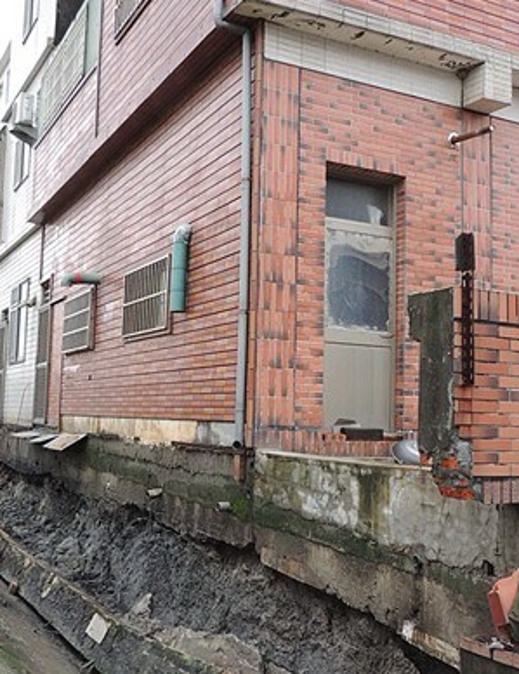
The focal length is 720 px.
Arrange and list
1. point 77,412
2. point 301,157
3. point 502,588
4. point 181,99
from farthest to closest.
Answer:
1. point 77,412
2. point 181,99
3. point 301,157
4. point 502,588

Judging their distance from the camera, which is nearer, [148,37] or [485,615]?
[485,615]

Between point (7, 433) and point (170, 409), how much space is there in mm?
6875

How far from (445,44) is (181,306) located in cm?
341

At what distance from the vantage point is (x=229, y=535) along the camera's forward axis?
5774mm

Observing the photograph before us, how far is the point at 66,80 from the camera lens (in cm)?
1186

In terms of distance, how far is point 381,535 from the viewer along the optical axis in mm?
4153

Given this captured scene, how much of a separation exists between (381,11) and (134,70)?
3170mm

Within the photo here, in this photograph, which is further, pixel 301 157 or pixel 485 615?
pixel 301 157

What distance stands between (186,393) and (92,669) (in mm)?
2633

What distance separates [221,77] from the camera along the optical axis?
6872mm

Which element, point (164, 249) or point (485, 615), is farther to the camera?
point (164, 249)

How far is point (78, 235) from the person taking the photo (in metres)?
11.2

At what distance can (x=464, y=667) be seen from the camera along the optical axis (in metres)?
3.24

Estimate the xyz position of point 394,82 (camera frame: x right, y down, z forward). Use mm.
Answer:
(1234, -2322, 6923)

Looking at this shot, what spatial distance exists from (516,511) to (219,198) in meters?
4.18

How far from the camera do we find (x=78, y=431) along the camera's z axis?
405 inches

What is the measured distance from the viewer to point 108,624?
5.98 meters

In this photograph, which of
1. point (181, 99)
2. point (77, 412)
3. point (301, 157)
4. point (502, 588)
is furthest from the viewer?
point (77, 412)

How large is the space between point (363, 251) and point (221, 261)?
1349mm

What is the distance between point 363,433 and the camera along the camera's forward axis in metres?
6.09

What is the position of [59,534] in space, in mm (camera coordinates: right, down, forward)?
(-2814, 2776, 9885)

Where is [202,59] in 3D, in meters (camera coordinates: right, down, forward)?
(-0.55, -2.60, 7.04)
